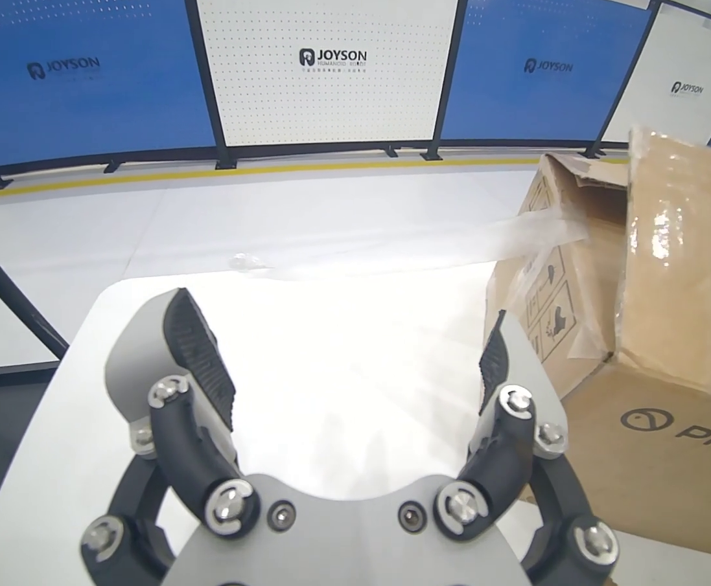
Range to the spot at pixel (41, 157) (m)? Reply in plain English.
It's roughly 1.78 meters from the lens.
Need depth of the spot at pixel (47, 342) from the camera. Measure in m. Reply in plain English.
The camera is 0.44 meters from the spot at pixel (47, 342).
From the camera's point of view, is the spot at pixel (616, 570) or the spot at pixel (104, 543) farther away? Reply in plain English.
The spot at pixel (616, 570) is deeper.
